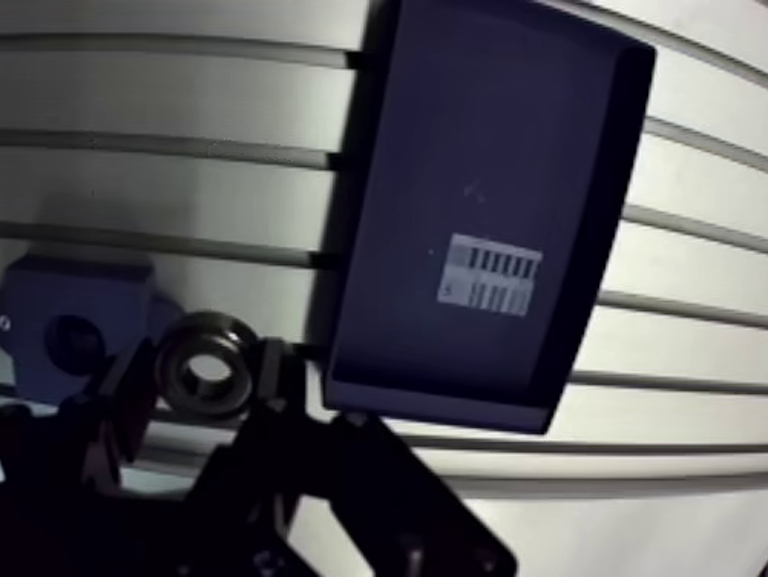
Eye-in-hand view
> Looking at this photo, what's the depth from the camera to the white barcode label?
About 29.0 cm from the camera.
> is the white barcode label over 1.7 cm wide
Yep.
